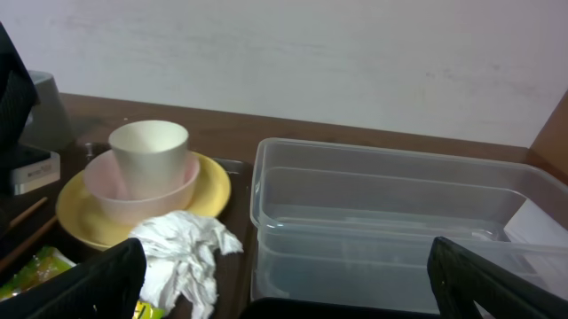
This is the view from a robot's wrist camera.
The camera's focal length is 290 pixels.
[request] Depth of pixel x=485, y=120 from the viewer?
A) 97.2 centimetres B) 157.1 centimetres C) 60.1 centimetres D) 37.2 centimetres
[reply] C
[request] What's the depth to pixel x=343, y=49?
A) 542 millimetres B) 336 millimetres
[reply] A
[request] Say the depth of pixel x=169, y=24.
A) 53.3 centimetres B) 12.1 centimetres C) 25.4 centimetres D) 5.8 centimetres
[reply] A
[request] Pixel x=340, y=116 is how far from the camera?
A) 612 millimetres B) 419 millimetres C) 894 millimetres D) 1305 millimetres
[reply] A
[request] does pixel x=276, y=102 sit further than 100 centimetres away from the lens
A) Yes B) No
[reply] B
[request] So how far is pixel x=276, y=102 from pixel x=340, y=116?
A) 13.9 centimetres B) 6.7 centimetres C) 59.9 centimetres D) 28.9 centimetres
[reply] A
